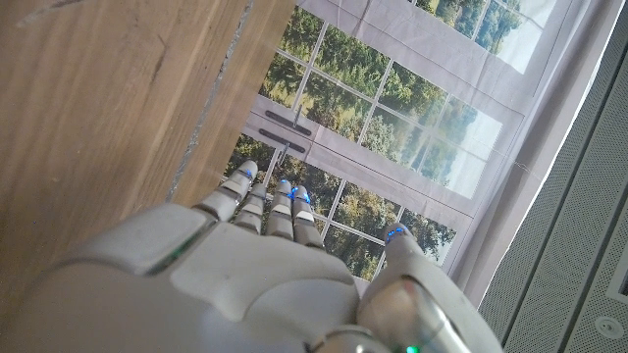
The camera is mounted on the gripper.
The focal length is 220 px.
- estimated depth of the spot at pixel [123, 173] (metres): 0.186
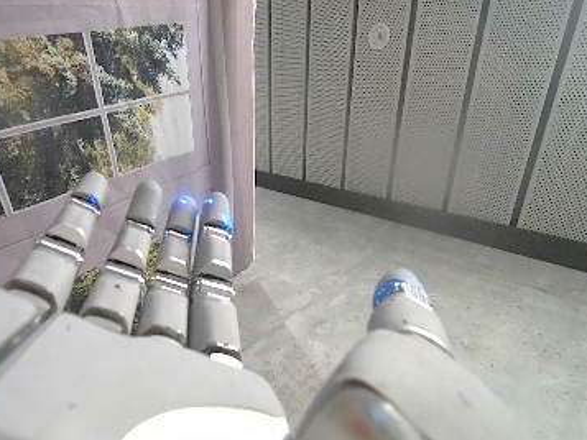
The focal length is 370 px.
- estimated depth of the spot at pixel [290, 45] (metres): 1.518
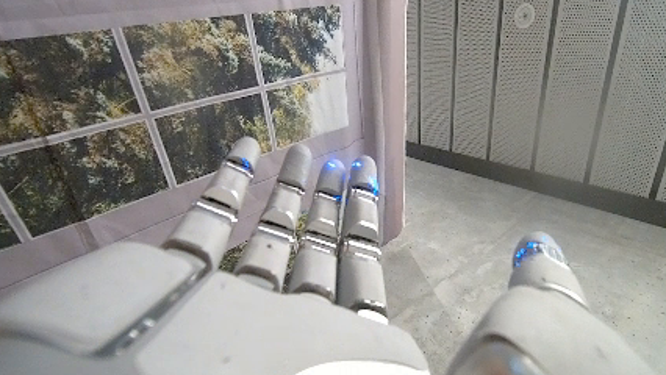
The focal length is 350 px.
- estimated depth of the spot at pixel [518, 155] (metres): 1.313
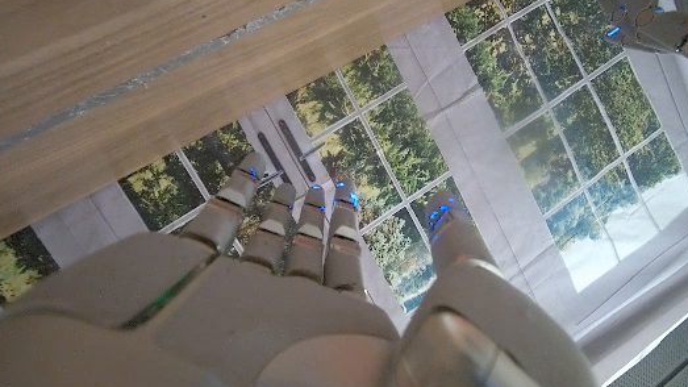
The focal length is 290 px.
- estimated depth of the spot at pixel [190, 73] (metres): 0.330
